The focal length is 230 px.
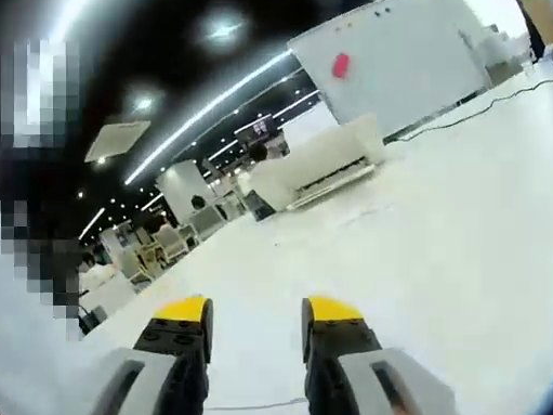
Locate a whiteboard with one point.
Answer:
[396, 64]

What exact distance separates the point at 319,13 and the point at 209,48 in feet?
6.357

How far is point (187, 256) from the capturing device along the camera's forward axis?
840 millimetres

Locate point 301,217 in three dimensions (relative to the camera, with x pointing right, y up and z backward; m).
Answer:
(0.060, -0.024, -0.548)

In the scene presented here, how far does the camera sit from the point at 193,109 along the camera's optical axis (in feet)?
12.636

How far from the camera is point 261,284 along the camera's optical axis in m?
0.322

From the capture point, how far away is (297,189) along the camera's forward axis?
0.706 m

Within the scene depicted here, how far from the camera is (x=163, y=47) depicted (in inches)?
76.81

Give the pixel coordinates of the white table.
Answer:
(450, 259)

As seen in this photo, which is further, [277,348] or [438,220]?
[438,220]

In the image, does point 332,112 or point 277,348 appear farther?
point 332,112

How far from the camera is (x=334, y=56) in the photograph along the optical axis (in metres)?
0.807

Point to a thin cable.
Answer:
[245,407]

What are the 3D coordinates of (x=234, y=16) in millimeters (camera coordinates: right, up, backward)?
(-465, 2367, -2058)

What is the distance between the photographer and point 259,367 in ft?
0.525

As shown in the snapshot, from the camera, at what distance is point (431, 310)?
0.125 metres

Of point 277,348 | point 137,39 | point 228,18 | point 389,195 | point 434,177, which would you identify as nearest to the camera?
point 277,348

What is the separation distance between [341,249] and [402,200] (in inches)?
5.12

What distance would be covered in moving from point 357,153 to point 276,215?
1.048 ft

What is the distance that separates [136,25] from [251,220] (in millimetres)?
2295
